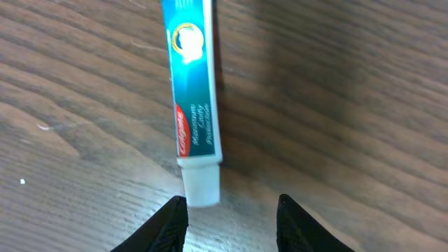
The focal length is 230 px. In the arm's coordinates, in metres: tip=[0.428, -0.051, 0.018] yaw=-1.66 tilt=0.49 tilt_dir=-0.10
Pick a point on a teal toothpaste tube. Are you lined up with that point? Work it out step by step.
Teal toothpaste tube: at (187, 13)
Spot straight below the gripper: (223, 190)
Offset right in the picture ≈ -0.019 m
Offset up in the picture ≈ 0.087 m
Picture right, in the arm's axes = (cos(yaw), sin(yaw)) = (cos(-1.66), sin(-1.66)) = (-0.089, -0.996)
Picture up, in the arm's axes = (-sin(yaw), cos(yaw)) = (0.996, -0.089)
Move = offset right · picture right + offset up · picture up = -0.019 · (-0.089, -0.996) + 0.087 · (0.996, -0.089) = (0.088, 0.011) m
Goal = tip + move = (0.428, -0.051) + (0.088, 0.011) = (0.516, -0.040) m
Length of the move = √(0.088² + 0.011²) = 0.089 m
Lined up (within 0.02 m)? 0.089 ≥ 0.02, so no
